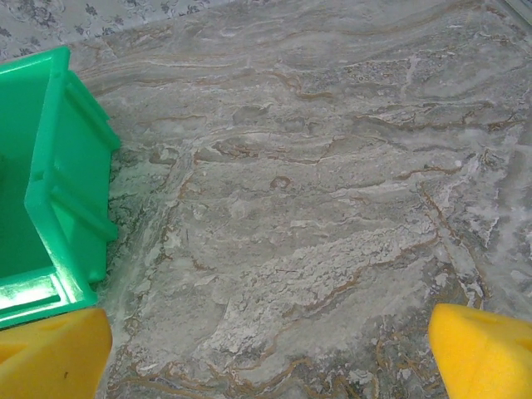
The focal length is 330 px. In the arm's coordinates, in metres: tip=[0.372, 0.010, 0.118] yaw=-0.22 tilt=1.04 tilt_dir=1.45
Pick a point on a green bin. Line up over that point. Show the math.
Green bin: pixel (58, 140)
Where the gripper would land: (302, 365)
Error right in the picture ~ -0.137 m
Error up in the picture ~ 0.123 m
Picture right, in the arm's axes = (cos(yaw), sin(yaw)) = (cos(-0.22), sin(-0.22)) = (0.976, -0.218)
Picture up, in the arm's axes = (-sin(yaw), cos(yaw)) = (0.218, 0.976)
Move = error right * picture right + error up * picture up = -0.137 * (0.976, -0.218) + 0.123 * (0.218, 0.976) = (-0.107, 0.150) m
Goal = tip + move = (0.372, 0.010) + (-0.107, 0.150) = (0.265, 0.160) m
Length of the move = sqrt((-0.107)**2 + 0.150**2) = 0.184 m
Lined up before moving (within 0.02 m)? 0.184 >= 0.02, so no
